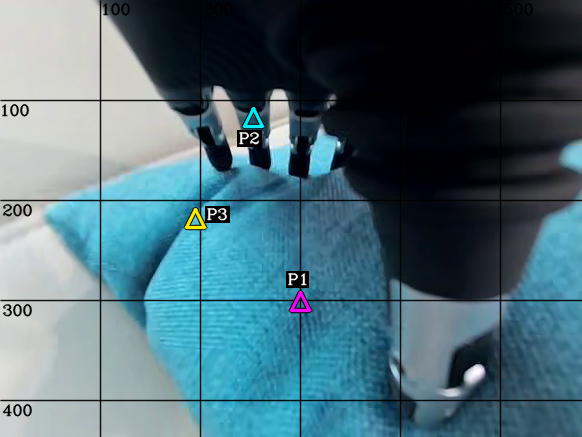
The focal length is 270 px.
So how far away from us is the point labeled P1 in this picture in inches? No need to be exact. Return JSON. {"value_in": 4}
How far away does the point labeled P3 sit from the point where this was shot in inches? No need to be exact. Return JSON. {"value_in": 6}
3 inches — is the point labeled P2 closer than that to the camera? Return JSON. {"value": false}
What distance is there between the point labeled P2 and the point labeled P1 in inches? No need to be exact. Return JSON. {"value_in": 4}
